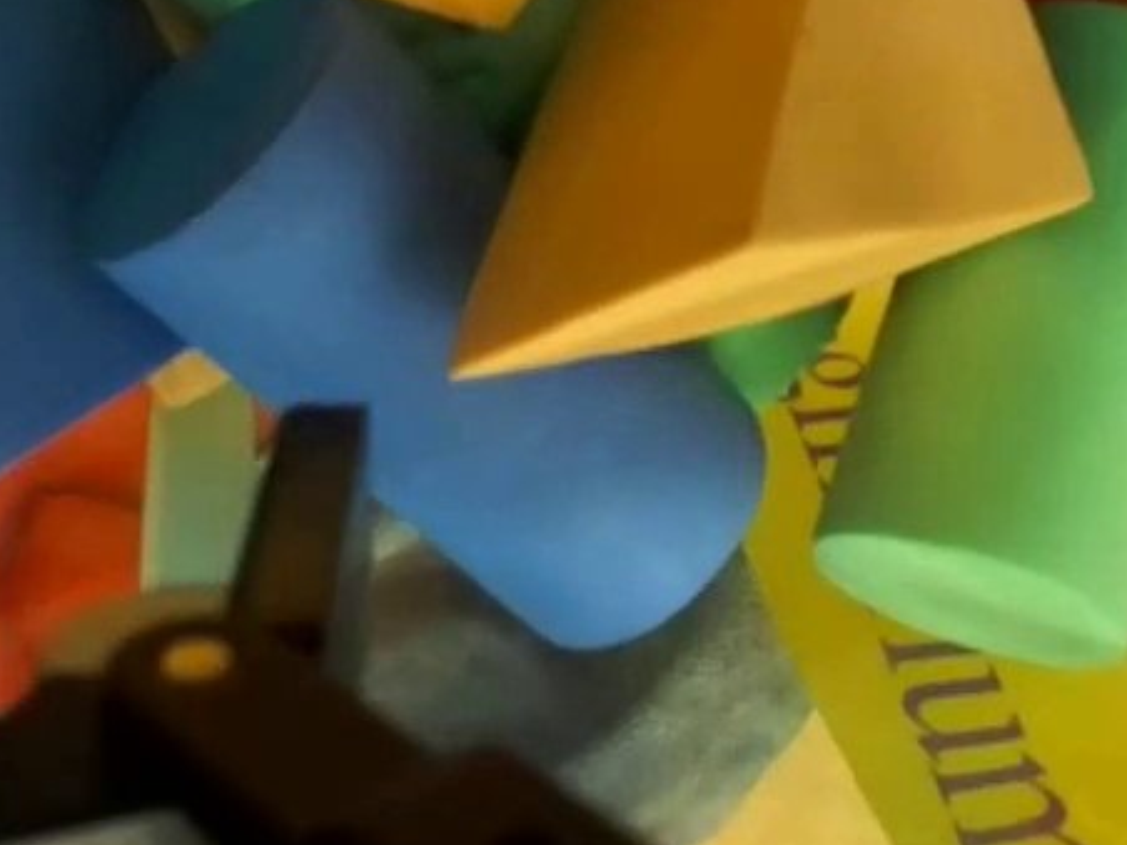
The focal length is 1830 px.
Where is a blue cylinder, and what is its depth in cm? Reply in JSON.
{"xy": [300, 185], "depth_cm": 17.9}
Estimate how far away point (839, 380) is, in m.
0.245
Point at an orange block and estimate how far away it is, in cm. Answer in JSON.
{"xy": [799, 135], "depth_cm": 16.8}
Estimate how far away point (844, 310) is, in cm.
23.5
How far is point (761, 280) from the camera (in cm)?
17.8
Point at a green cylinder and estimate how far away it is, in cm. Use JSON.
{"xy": [988, 527], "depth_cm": 20.4}
